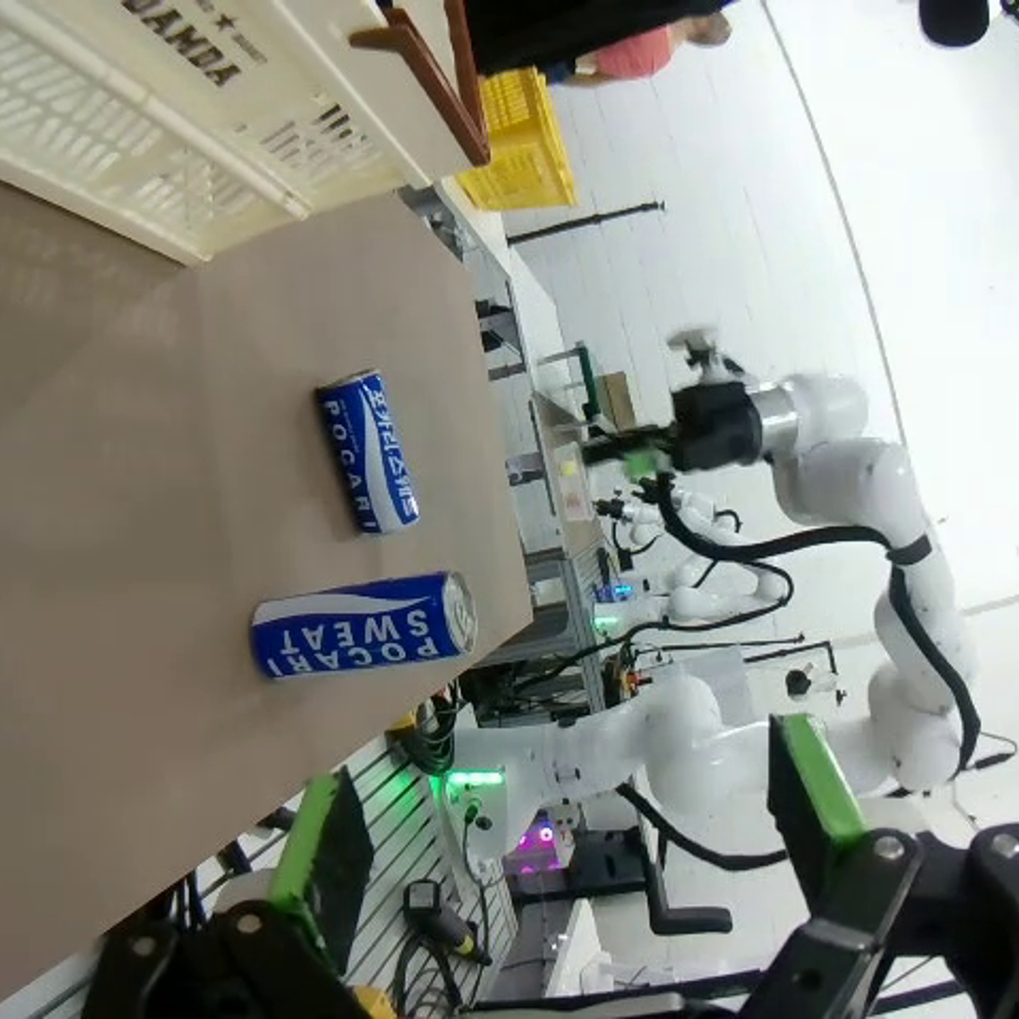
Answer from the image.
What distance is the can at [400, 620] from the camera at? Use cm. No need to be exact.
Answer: That's 43 centimeters.
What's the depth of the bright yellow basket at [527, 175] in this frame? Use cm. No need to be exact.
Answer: Roughly 131 centimeters.
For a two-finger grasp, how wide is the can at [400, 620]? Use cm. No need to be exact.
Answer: I'd say 5 centimeters.
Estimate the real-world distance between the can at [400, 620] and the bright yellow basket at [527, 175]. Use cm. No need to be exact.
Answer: It comes to 112 centimeters.
